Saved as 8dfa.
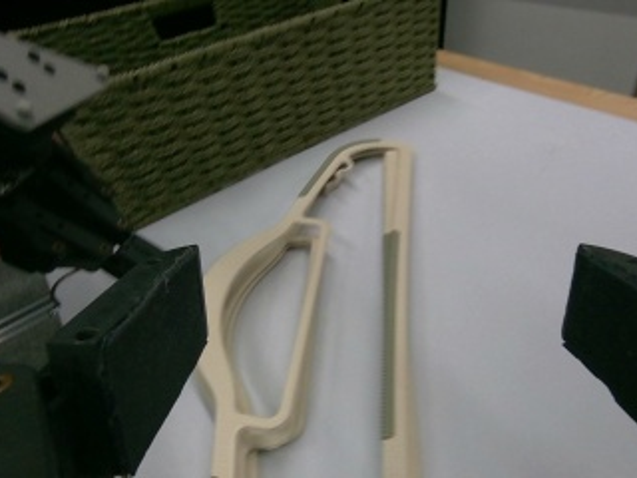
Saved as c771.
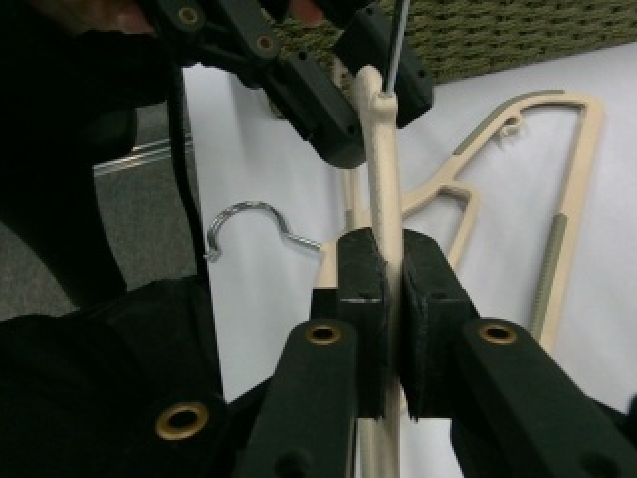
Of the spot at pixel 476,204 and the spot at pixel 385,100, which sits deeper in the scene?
The spot at pixel 476,204 is the farther one.
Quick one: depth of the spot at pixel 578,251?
The spot at pixel 578,251 sits about 24.4 cm away.
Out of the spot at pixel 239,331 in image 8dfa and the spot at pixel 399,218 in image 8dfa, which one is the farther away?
I think the spot at pixel 399,218 in image 8dfa.
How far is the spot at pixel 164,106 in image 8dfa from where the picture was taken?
About 34.3 cm.
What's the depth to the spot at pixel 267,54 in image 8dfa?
That's 37.1 cm.
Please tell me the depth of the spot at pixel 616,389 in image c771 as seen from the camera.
The spot at pixel 616,389 in image c771 sits about 19.6 cm away.
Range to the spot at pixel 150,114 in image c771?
153.7 cm or so.
